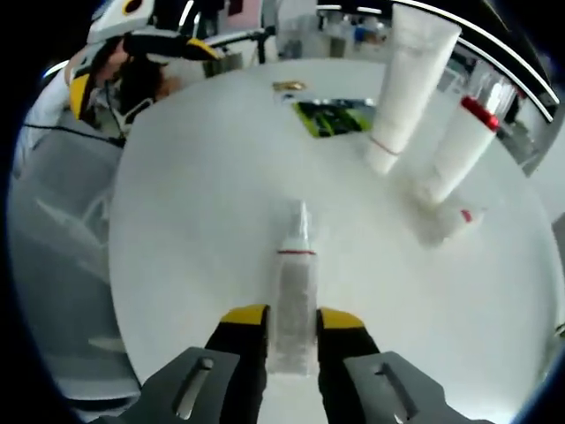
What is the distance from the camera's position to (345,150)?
0.690ft

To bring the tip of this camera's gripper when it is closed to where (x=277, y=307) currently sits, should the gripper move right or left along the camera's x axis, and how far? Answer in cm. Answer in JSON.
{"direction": "left", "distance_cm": 2.1}

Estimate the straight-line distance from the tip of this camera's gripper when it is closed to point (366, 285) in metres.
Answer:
0.047

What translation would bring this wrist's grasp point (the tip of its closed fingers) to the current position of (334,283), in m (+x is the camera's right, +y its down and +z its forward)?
(0.020, -0.008, 0.008)

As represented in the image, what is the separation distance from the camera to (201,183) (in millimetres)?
185

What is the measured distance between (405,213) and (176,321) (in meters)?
0.235

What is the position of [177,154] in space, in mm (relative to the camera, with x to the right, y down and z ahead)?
(-163, -94, 215)

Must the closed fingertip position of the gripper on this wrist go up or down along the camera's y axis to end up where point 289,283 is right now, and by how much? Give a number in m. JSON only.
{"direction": "up", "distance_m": 0.018}

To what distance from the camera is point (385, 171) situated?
192 millimetres

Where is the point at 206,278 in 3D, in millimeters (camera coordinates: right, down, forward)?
(-71, 47, 136)

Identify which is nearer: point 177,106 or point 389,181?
point 389,181

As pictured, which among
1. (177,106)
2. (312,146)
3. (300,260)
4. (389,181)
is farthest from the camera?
(177,106)

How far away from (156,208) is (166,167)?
0.070 metres

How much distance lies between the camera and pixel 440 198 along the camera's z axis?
0.144 metres

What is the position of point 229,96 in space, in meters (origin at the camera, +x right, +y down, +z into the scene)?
(-0.130, -0.255, 0.305)

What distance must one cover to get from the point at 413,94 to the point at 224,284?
0.734ft

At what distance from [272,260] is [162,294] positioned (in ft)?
0.344

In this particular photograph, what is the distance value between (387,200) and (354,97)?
26.1cm

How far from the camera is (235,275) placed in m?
0.138

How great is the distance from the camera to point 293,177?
0.615 feet

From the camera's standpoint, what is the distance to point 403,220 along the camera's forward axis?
0.163 meters

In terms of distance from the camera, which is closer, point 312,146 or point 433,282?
point 433,282

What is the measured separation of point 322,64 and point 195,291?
684 millimetres

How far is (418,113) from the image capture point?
0.121 meters

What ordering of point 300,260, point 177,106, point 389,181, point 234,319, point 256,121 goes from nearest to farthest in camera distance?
point 234,319 → point 300,260 → point 389,181 → point 256,121 → point 177,106

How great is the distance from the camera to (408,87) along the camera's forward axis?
107 mm

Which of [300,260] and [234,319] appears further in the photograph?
[300,260]
